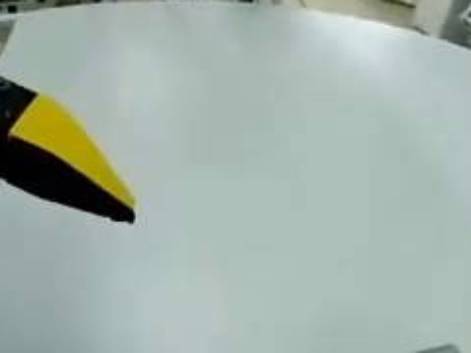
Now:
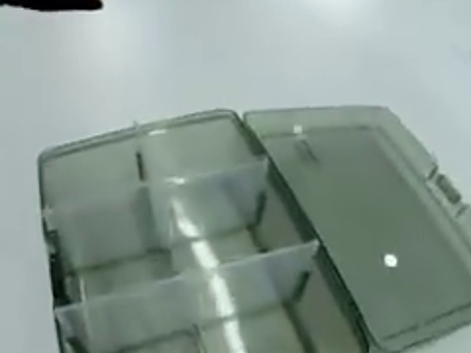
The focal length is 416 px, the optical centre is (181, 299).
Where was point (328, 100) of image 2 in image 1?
[385, 293]
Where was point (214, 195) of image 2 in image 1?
out of view
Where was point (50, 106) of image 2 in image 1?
[49, 242]
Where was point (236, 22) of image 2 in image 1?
[289, 135]
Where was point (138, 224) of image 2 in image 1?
out of view
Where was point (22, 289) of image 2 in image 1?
out of view
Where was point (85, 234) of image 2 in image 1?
out of view
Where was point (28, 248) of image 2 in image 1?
out of view
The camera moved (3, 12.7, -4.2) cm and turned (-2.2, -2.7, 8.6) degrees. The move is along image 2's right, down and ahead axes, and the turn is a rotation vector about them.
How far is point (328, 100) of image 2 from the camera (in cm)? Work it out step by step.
Same point in image 1: (385, 293)
Lens distortion: too large to triangulate
Depth by eye ≈ 29.8 cm
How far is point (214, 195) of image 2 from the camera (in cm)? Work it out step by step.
Same point in image 1: out of view, so can't triangulate
Depth by eye ≈ 20.4 cm
